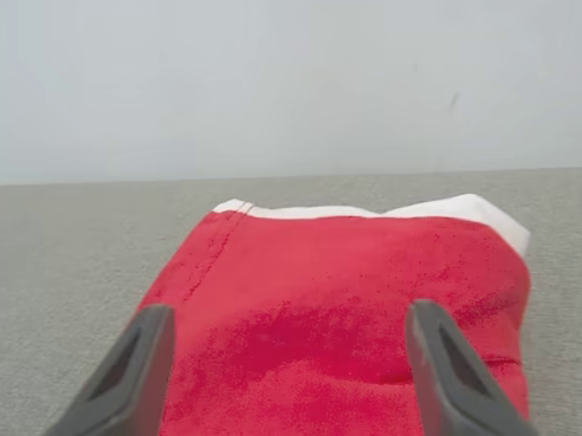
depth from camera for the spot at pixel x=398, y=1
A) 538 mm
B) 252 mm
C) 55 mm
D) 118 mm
A) 538 mm

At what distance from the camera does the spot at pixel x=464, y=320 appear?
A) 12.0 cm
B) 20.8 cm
B) 20.8 cm

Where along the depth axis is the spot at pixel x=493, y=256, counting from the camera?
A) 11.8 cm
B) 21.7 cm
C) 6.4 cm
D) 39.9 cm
B) 21.7 cm

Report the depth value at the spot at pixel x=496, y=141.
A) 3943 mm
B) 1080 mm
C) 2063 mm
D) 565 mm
D) 565 mm

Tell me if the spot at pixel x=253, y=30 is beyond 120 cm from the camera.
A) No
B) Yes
A) No

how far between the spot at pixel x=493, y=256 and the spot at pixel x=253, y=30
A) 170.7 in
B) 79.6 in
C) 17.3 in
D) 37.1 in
C) 17.3 in

